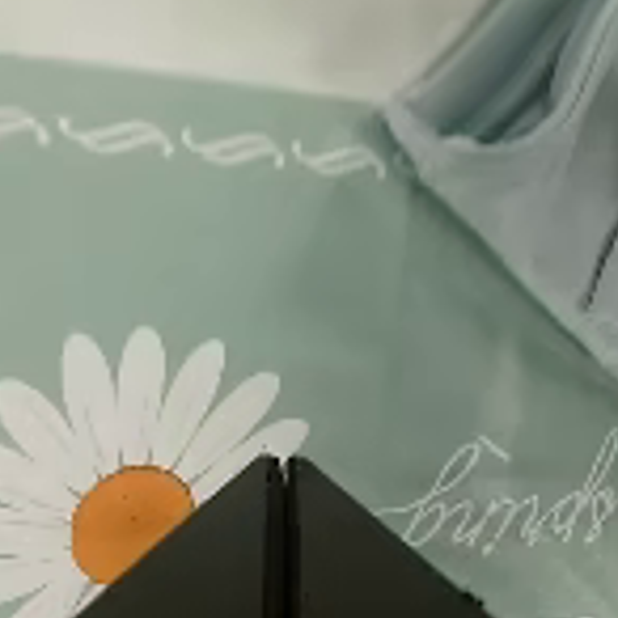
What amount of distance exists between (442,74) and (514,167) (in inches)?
1.64

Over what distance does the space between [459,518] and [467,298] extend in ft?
0.254

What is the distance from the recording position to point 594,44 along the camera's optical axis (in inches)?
13.71

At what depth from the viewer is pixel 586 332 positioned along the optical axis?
14.40 inches

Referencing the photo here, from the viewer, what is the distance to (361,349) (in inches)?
12.76

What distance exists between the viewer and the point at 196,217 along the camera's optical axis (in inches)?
11.53

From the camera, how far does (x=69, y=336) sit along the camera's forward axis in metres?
0.280

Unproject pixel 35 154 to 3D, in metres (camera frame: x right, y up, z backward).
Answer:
(-0.072, 0.041, -0.270)

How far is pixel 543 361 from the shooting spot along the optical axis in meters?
0.359

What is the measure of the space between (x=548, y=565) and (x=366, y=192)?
159mm

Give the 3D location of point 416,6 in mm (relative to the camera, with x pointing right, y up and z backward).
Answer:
(33, 93, -315)

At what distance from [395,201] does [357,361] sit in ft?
0.172

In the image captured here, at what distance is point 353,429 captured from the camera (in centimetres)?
32.7

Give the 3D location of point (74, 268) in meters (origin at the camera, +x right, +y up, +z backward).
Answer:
(-0.064, 0.011, -0.279)

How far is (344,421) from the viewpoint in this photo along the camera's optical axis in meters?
0.325

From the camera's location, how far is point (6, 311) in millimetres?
272

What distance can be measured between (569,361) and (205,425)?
0.458 ft
